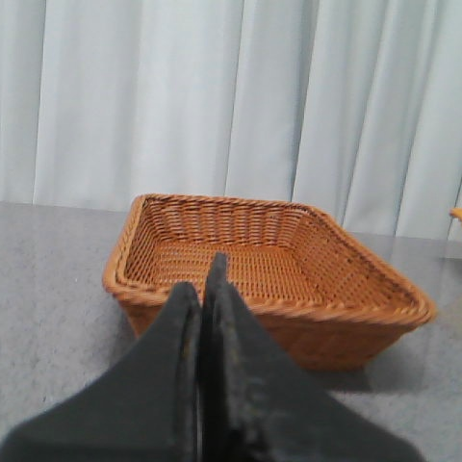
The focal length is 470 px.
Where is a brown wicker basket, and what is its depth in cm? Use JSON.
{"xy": [321, 284], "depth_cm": 49.4}
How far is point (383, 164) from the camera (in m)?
0.811
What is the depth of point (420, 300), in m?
0.348
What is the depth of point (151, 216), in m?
0.616
